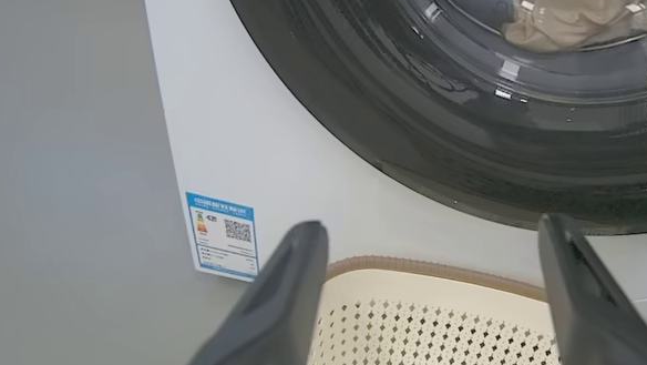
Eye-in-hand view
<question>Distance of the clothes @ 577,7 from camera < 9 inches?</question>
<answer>No.</answer>
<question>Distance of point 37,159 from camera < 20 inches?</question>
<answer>No.</answer>
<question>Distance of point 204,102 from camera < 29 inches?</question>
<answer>Yes.</answer>
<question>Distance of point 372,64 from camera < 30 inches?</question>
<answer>Yes.</answer>
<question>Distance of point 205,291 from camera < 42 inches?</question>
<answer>Yes.</answer>
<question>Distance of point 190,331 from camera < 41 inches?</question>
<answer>Yes.</answer>
